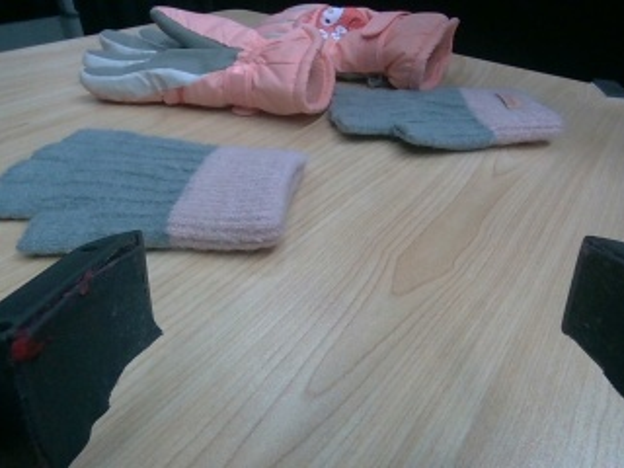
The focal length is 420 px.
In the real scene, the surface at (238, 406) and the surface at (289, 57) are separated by 23 cm, point to point.
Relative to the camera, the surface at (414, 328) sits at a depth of 16 cm.
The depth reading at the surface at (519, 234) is 21 cm.
